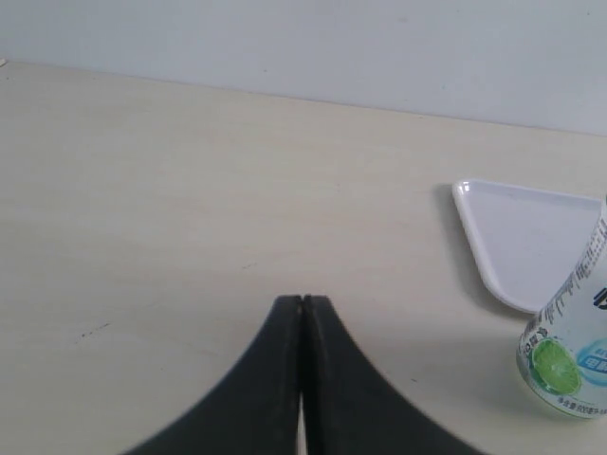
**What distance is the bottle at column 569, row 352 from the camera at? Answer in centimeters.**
28.8 centimeters

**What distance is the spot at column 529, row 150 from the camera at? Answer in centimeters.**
62.8 centimeters

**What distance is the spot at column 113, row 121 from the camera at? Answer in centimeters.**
54.9 centimeters

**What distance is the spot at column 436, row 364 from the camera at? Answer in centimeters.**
32.7 centimeters

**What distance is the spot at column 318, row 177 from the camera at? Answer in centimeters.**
50.6 centimeters

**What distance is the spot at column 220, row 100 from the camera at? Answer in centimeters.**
63.4 centimeters

